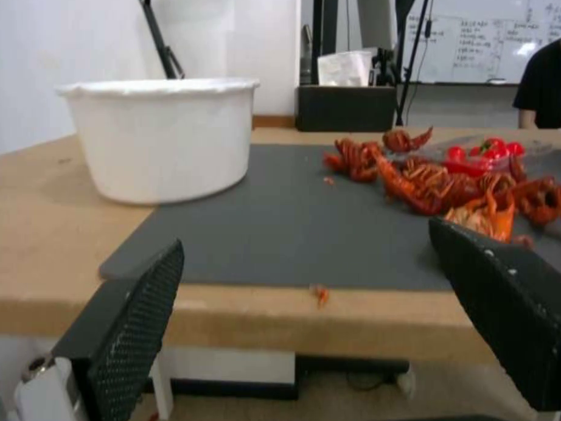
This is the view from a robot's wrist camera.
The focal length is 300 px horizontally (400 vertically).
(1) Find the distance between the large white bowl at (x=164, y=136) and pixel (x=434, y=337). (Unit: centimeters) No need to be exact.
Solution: 26 cm
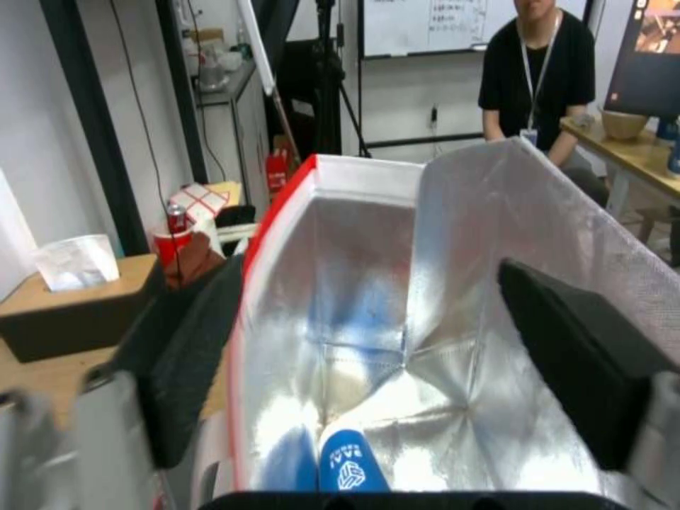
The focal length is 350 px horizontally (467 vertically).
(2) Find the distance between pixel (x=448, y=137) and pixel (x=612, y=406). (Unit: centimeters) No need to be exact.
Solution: 287 cm
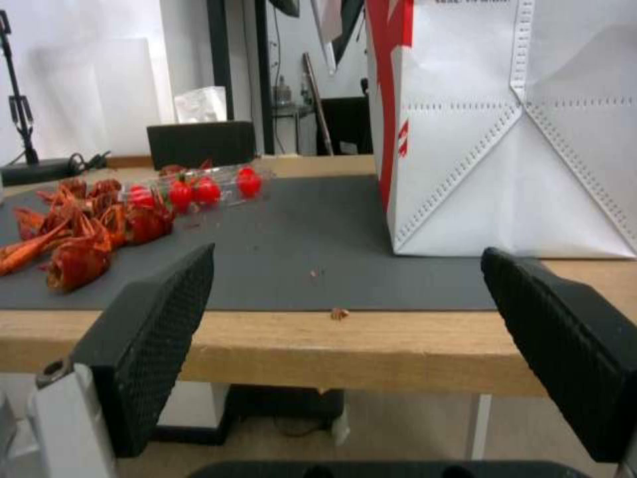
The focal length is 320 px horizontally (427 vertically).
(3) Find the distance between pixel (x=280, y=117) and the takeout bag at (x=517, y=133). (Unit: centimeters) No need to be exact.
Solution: 169 cm
